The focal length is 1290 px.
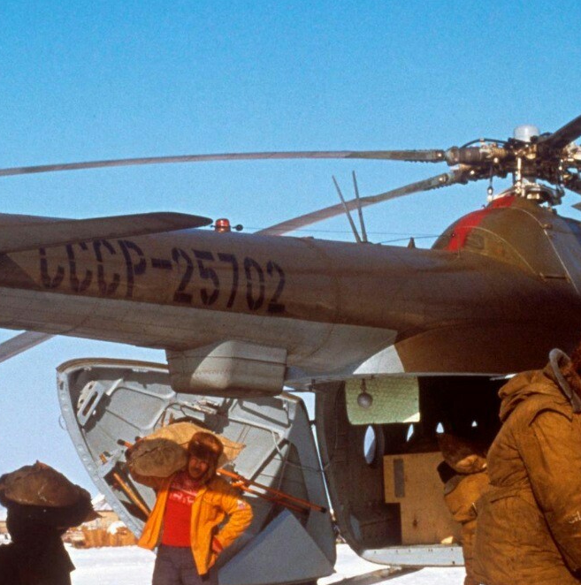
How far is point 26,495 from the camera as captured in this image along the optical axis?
28.3 ft

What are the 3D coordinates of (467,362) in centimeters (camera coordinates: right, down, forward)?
(129, 52, 955)

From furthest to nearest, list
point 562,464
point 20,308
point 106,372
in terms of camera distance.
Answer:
point 106,372 > point 20,308 > point 562,464

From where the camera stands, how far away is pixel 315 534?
11.2 meters

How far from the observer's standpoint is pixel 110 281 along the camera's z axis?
25.6 feet

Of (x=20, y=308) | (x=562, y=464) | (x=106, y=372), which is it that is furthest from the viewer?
(x=106, y=372)

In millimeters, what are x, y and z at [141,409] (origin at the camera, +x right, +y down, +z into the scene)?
(-1264, 990, 10845)

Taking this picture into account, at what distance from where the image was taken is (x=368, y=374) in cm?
945

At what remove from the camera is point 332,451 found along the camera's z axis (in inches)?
443

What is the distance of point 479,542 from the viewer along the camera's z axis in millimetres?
4505

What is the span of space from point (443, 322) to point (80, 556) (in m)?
19.6

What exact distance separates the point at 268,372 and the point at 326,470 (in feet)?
8.46

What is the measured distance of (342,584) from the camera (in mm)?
11474

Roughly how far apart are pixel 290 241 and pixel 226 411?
2006 mm

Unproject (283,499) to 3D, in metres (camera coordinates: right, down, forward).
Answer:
(-0.06, 1.81, 11.18)

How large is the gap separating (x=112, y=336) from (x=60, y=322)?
483mm

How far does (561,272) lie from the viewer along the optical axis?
10183mm

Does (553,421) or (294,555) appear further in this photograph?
(294,555)

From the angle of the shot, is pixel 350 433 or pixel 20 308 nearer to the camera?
pixel 20 308

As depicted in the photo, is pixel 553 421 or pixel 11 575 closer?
pixel 553 421

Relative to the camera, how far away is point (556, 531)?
430cm

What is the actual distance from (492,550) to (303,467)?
6997 mm

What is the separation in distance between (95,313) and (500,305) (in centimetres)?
337
